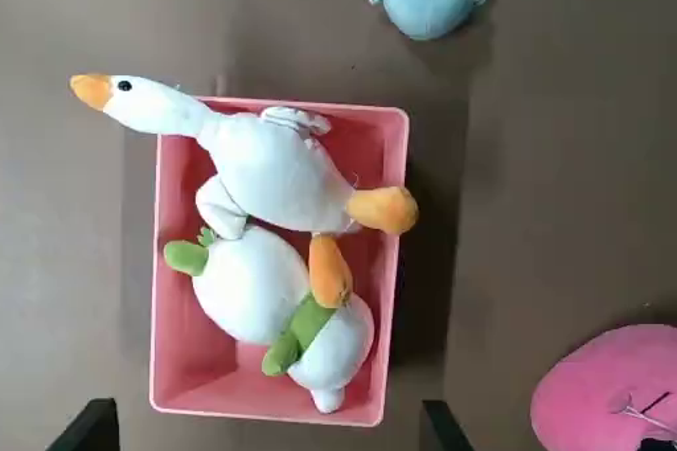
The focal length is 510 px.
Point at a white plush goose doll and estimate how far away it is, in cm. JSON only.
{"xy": [277, 176], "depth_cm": 49.0}
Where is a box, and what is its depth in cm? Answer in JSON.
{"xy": [206, 374], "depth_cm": 60.1}
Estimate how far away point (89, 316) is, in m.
0.62
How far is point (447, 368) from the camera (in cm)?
61.4
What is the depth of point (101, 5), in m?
0.58
